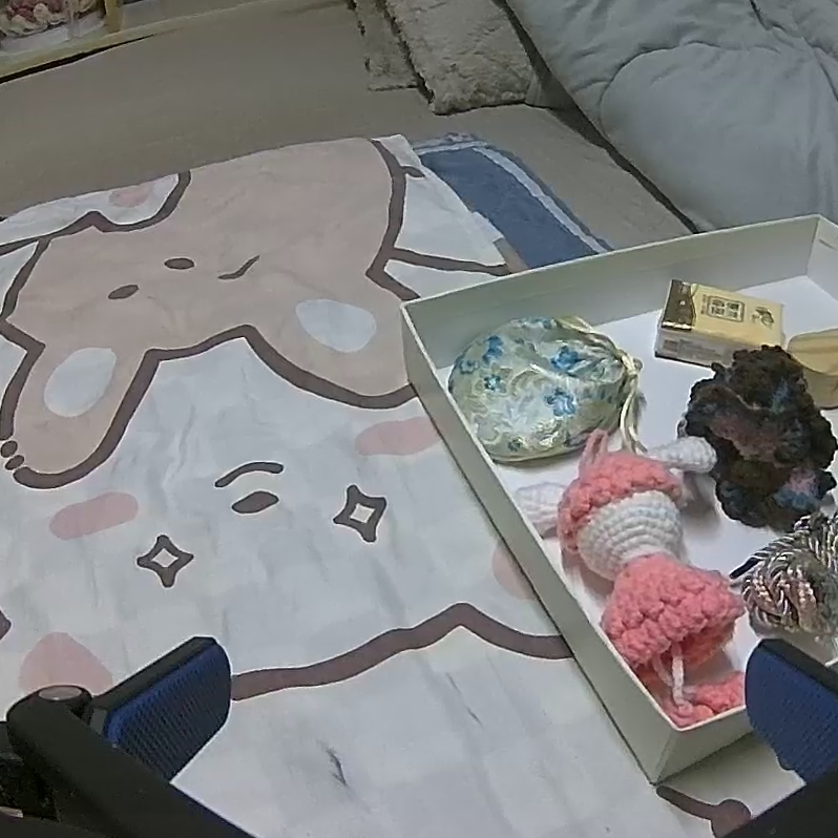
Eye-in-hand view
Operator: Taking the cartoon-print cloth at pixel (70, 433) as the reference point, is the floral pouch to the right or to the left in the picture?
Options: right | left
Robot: right
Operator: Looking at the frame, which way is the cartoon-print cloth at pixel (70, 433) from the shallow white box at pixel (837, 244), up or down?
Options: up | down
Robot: down
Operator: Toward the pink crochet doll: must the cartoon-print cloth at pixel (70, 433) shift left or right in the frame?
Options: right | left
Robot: right
